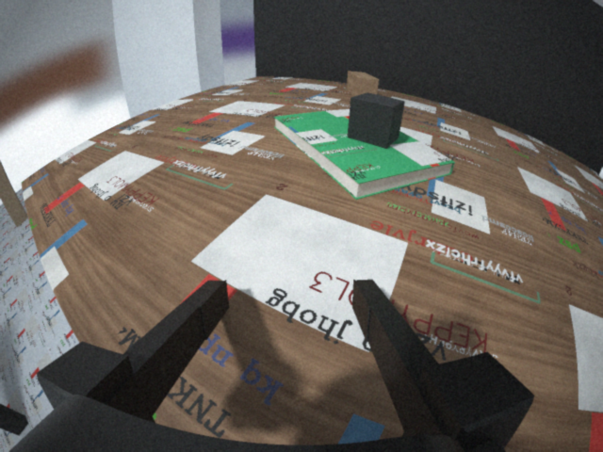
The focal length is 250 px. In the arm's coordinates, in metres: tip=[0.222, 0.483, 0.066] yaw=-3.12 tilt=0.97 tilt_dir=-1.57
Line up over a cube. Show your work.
Cube: pixel (375, 119)
Going straight down, the gripper lands at: (289, 306)
Error right in the image: about 0.087 m
Error up in the image: about 0.196 m
Image right, in the arm's axes = (cos(yaw), sin(yaw)) = (cos(-3.12), sin(-3.12)) = (-1.000, -0.022)
Image up, in the arm's axes = (-sin(yaw), cos(yaw)) = (0.022, -1.000)
Move = error right * image right + error up * image up = 0.087 * (-1.000, -0.022) + 0.196 * (0.022, -1.000) = (-0.083, -0.198) m
New position = tip + move = (0.222, 0.483) + (-0.083, -0.198) = (0.139, 0.285) m
Distance to move = sqrt((-0.083)^2 + (-0.198)^2) = 0.215 m
Already lined up (within 0.02 m)? 0.215 >= 0.02, so no
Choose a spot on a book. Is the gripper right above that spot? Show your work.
Book: pixel (359, 157)
Going straight down, the gripper lands at: (289, 306)
Error right in the image: about 0.064 m
Error up in the image: about 0.159 m
Image right, in the arm's axes = (cos(yaw), sin(yaw)) = (cos(-3.12), sin(-3.12)) = (-1.000, -0.022)
Image up, in the arm's axes = (-sin(yaw), cos(yaw)) = (0.022, -1.000)
Move = error right * image right + error up * image up = 0.064 * (-1.000, -0.022) + 0.159 * (0.022, -1.000) = (-0.061, -0.160) m
New position = tip + move = (0.222, 0.483) + (-0.061, -0.160) = (0.161, 0.323) m
Distance to move = sqrt((-0.061)^2 + (-0.160)^2) = 0.171 m
Lined up (within 0.02 m)? 0.171 >= 0.02, so no
